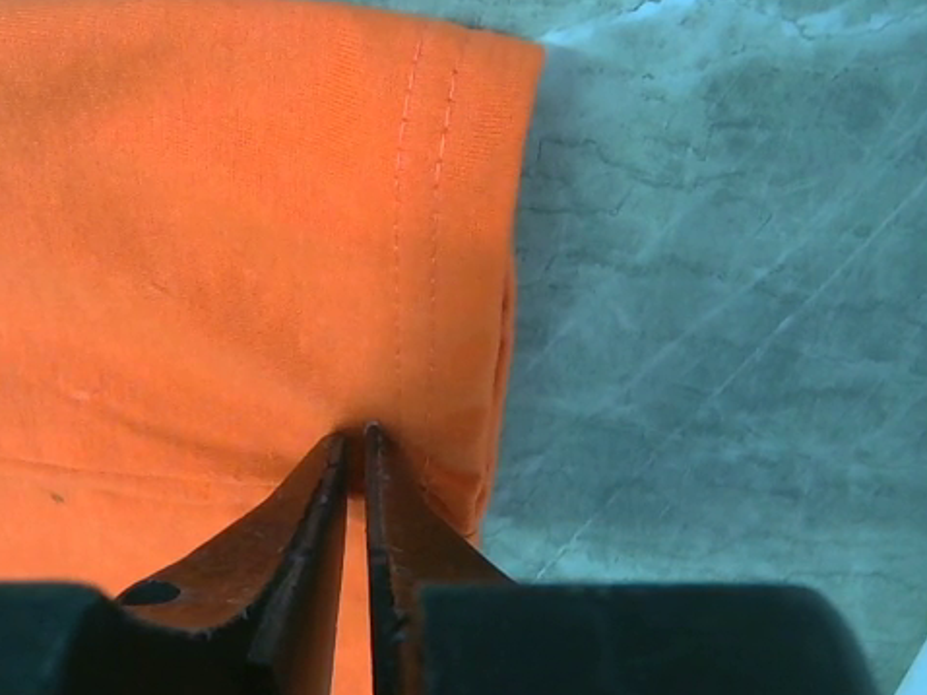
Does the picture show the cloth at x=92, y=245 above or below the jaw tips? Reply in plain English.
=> The cloth at x=92, y=245 appears above the jaw tips in the picture.
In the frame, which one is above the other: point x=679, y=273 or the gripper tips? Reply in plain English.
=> Point x=679, y=273 appears above the gripper tips in the frame.
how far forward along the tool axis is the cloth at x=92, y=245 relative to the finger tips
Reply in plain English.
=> I'd say 0.019 m.
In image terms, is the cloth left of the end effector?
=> yep
